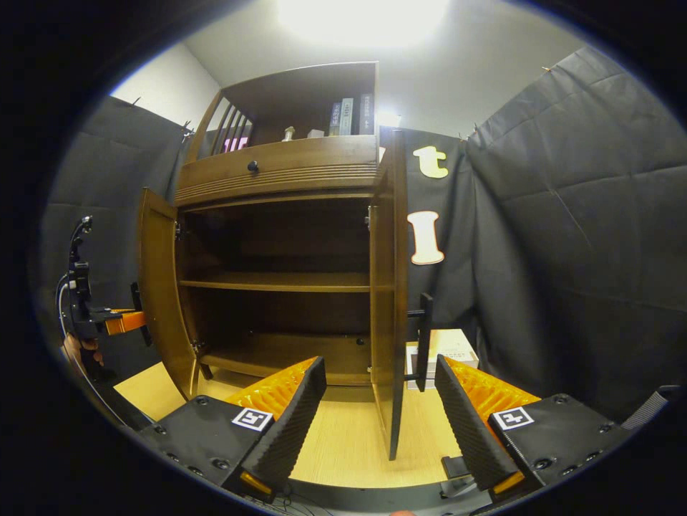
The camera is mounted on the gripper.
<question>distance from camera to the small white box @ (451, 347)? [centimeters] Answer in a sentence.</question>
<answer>Seen from the camera, the small white box @ (451, 347) lies at a depth of 62.0 cm.</answer>
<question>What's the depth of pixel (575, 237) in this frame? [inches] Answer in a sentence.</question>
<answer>Pixel (575, 237) is at a depth of 15.9 in.</answer>
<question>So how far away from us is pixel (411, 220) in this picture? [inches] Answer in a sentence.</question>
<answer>From where the picture was taken, pixel (411, 220) is about 46.8 in away.</answer>
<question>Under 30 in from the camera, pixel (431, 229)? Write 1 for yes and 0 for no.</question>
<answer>0</answer>
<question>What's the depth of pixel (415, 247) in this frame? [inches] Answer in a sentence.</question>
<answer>Pixel (415, 247) lies at roughly 46.1 in from the camera.</answer>
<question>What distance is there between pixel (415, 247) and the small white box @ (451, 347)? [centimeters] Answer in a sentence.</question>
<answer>From pixel (415, 247) to the small white box @ (451, 347) it is 67.8 cm.</answer>
